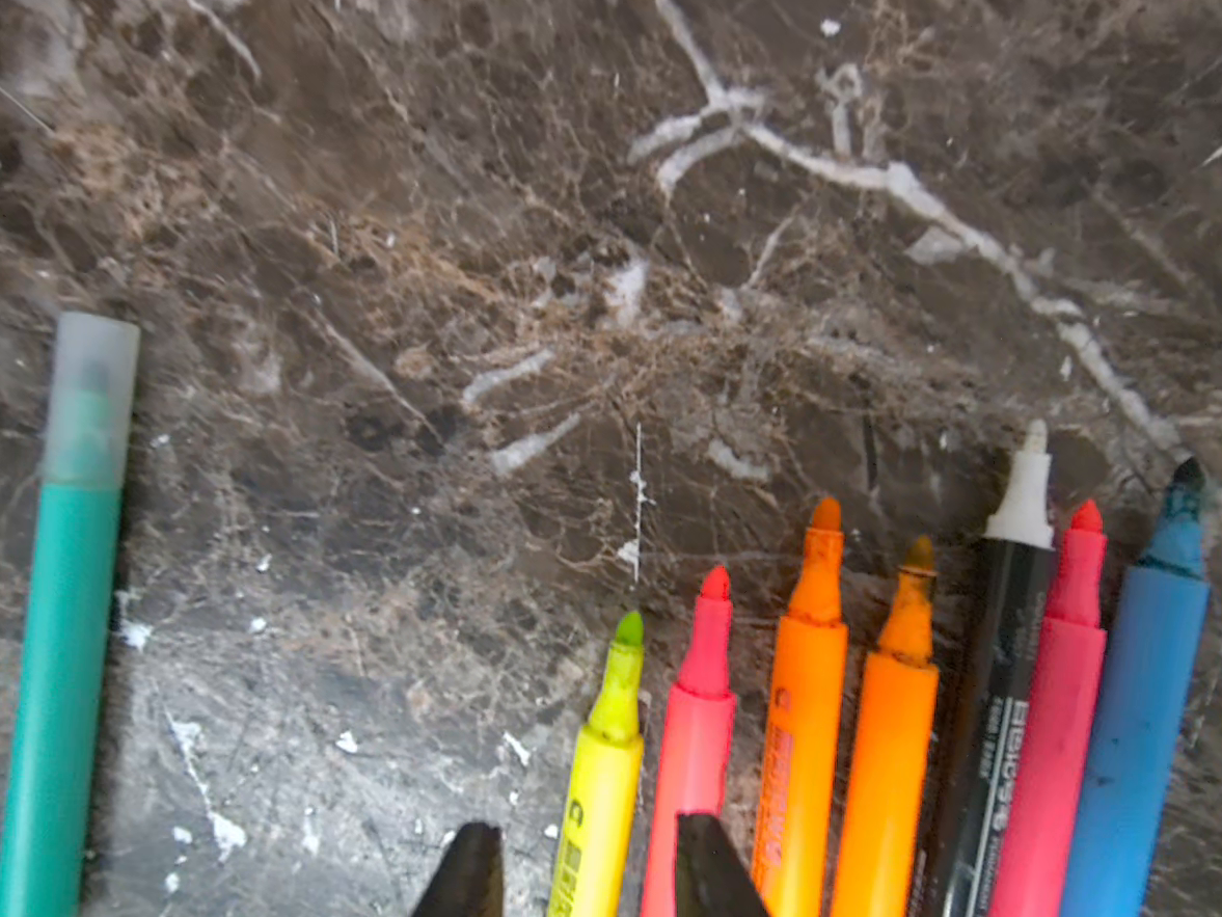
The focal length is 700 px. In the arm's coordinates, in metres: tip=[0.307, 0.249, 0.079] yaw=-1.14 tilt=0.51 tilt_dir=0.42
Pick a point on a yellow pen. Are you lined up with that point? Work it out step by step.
Yellow pen: at (593, 846)
Where the gripper would land: (588, 719)
Error right in the picture ≈ 0.000 m
Error up in the picture ≈ -0.025 m
Picture right, in the arm's axes = (cos(yaw), sin(yaw)) = (cos(-1.14), sin(-1.14)) = (0.418, -0.909)
Picture up, in the arm's axes = (-sin(yaw), cos(yaw)) = (0.909, 0.418)
Move = error right × picture right + error up × picture up = 0.000 × (0.418, -0.909) + (-0.025) × (0.909, 0.418) = (-0.023, -0.010) m
New position = tip + move = (0.307, 0.249) + (-0.023, -0.010) = (0.284, 0.239) m
Length of the move = √((-0.023)² + (-0.010)²) = 0.025 m
Lined up (within 0.02 m)? 0.025 ≥ 0.02, so no
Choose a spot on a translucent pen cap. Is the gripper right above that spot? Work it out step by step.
Translucent pen cap: at (87, 427)
Where the gripper would land: (588, 719)
Error right in the picture ≈ -0.112 m
Error up in the picture ≈ 0.059 m
Picture right, in the arm's axes = (cos(yaw), sin(yaw)) = (cos(-1.14), sin(-1.14)) = (0.418, -0.909)
Picture up, in the arm's axes = (-sin(yaw), cos(yaw)) = (0.909, 0.418)
Move = error right × picture right + error up × picture up = -0.112 × (0.418, -0.909) + 0.059 × (0.909, 0.418) = (0.007, 0.126) m
New position = tip + move = (0.307, 0.249) + (0.007, 0.126) = (0.314, 0.375) m
Length of the move = √(0.007² + 0.126²) = 0.126 m
Lined up (within 0.02 m)? 0.126 ≥ 0.02, so no
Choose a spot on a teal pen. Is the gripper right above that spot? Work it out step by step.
Teal pen: at (66, 626)
Where the gripper would land: (588, 719)
Error right in the picture ≈ -0.115 m
Error up in the picture ≈ 0.018 m
Picture right, in the arm's axes = (cos(yaw), sin(yaw)) = (cos(-1.14), sin(-1.14)) = (0.418, -0.909)
Picture up, in the arm's axes = (-sin(yaw), cos(yaw)) = (0.909, 0.418)
Move = error right × picture right + error up × picture up = -0.115 × (0.418, -0.909) + 0.018 × (0.909, 0.418) = (-0.032, 0.112) m
New position = tip + move = (0.307, 0.249) + (-0.032, 0.112) = (0.275, 0.361) m
Length of the move = √((-0.032)² + 0.112²) = 0.116 m
Lined up (within 0.02 m)? 0.116 ≥ 0.02, so no
